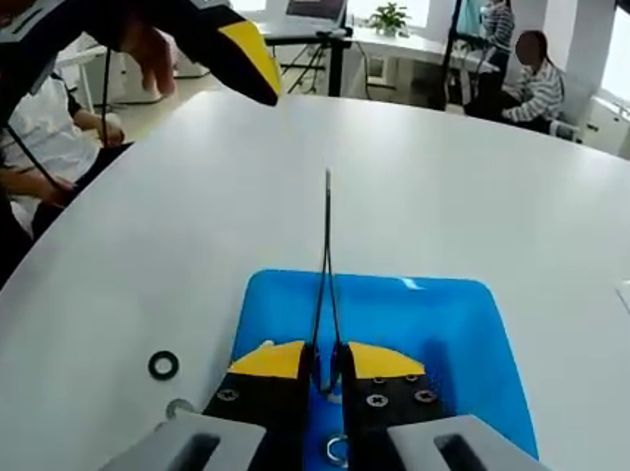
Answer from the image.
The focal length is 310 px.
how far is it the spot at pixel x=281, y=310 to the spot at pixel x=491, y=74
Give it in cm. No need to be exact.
229

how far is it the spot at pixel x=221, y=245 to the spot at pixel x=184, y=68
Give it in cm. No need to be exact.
408

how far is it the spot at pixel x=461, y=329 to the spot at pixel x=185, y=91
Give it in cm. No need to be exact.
362

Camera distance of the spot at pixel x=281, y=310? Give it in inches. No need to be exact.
6

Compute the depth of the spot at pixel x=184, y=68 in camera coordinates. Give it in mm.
3314

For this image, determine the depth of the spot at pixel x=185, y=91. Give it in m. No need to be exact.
2.99

